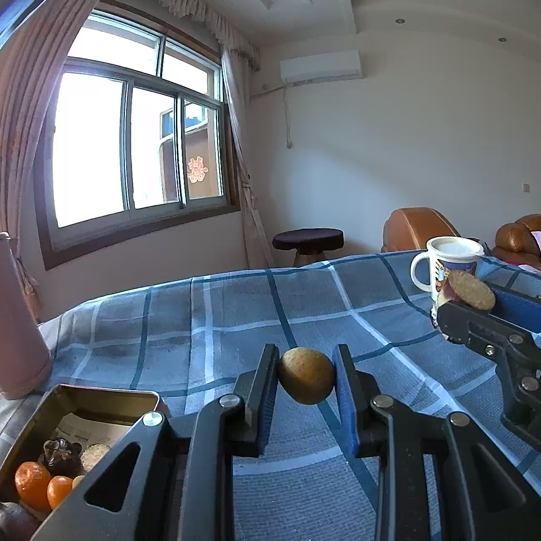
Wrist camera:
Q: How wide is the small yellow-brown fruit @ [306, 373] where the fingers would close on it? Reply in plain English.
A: A gripper closing on the small yellow-brown fruit @ [306, 373] needs an opening of about 1.0 inches.
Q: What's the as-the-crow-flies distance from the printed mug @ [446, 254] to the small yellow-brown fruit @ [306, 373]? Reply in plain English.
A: The direct distance between the printed mug @ [446, 254] and the small yellow-brown fruit @ [306, 373] works out to 13.0 inches.
